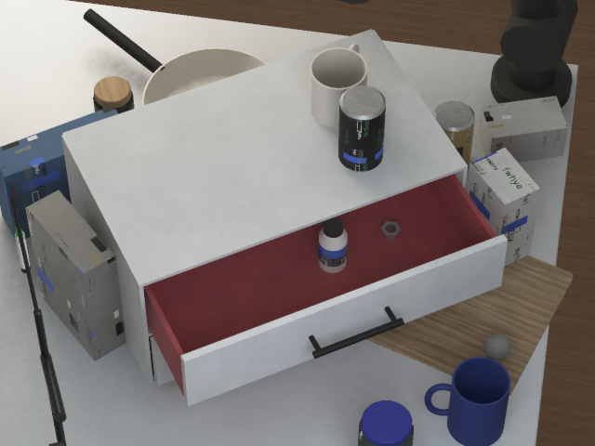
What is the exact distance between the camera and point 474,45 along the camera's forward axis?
4.555 m

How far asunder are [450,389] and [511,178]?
359mm

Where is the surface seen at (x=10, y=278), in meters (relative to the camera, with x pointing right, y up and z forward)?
(-0.449, -0.087, 2.958)

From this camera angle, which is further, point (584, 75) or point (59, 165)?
point (584, 75)

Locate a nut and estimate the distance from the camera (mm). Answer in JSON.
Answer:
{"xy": [390, 235], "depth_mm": 2828}

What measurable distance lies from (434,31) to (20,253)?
90.74 inches

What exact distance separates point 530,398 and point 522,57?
592 mm

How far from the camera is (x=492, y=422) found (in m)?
2.717

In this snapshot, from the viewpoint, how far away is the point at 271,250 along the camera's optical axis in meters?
2.826

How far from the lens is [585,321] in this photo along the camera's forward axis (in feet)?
13.273

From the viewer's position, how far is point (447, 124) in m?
2.998

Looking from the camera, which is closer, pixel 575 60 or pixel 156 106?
pixel 156 106

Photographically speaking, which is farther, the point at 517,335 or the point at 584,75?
the point at 584,75

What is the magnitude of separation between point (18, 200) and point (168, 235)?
349mm

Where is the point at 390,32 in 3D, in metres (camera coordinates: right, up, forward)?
(0.227, 0.463, 4.584)

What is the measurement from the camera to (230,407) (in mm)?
2808

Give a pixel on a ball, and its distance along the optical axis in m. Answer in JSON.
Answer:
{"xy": [497, 347], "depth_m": 2.832}

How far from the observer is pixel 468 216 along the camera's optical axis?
2788 mm

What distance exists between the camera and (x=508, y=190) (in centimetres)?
285.7
